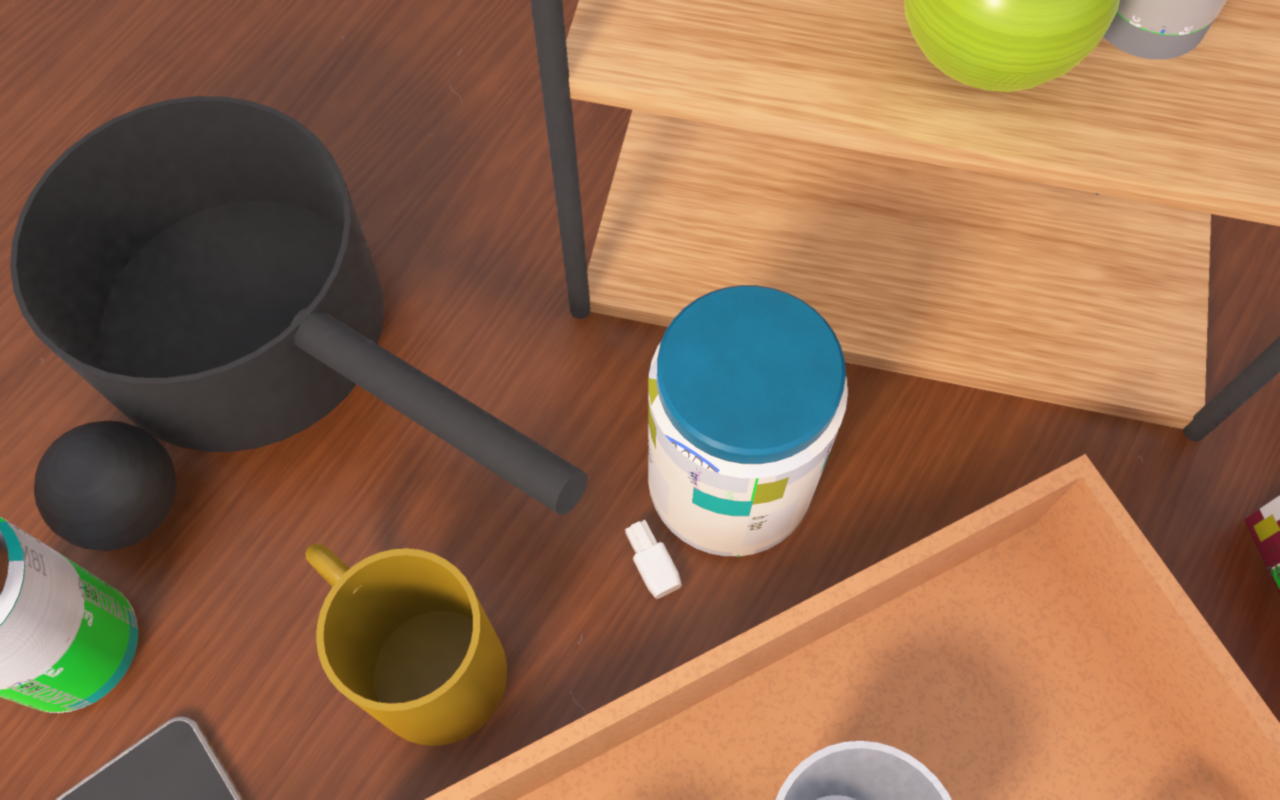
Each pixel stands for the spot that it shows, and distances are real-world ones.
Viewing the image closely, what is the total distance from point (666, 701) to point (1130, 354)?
1.084ft

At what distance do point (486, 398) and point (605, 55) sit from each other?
0.747 feet

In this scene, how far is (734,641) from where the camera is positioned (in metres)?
0.524

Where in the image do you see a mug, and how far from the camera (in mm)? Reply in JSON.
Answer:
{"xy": [409, 643], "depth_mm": 595}

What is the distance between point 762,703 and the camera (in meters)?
0.583

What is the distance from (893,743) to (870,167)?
334mm

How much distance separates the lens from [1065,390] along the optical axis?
64.1 centimetres

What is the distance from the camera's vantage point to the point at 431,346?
2.195 feet

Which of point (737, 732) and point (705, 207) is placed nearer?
point (737, 732)

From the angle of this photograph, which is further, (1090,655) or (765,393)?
(1090,655)

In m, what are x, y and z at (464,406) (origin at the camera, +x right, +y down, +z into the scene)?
(-0.080, 0.003, 0.531)

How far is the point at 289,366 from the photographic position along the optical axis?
587 mm

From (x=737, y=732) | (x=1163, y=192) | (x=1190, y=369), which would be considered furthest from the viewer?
(x=1190, y=369)

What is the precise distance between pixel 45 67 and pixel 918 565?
626 millimetres

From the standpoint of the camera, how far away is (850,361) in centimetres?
66.1

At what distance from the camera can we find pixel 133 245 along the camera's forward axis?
2.248 feet

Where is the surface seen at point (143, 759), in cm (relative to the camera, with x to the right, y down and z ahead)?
(-24.2, 17.5, 56.9)

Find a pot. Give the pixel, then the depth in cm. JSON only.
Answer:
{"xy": [219, 277], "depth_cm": 68.4}

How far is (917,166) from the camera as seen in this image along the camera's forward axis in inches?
27.65
